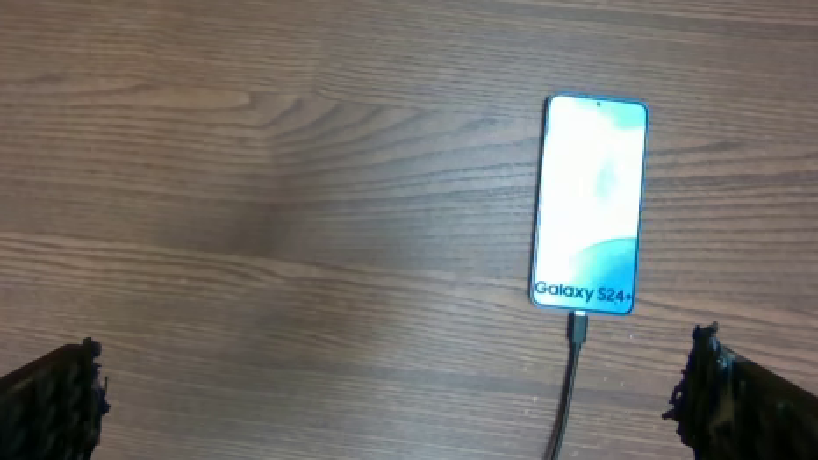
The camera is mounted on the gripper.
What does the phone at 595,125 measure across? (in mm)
roughly 75 mm
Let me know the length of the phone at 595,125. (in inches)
roughly 6.2 in
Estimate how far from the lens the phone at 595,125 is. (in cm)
roughly 42.2 cm
